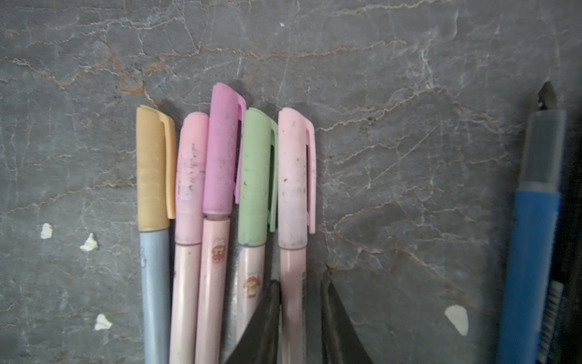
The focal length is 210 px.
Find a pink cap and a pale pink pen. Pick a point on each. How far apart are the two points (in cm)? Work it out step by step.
Pink cap: pixel (227, 102), depth ≈ 9.6 cm
Pale pink pen: pixel (296, 210), depth ≈ 8.9 cm
Gap in the image plane ≈ 5.6 cm
Depth gap = 9.6 - 8.9 = 0.7 cm
Total distance = √(gap in the image plane² + depth gap²) = √(5.6² + 0.7²) = 5.6 cm
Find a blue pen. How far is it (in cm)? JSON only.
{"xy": [536, 196], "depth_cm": 8.0}
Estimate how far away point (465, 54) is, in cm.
9.4
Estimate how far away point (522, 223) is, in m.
0.082
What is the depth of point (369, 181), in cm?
9.7
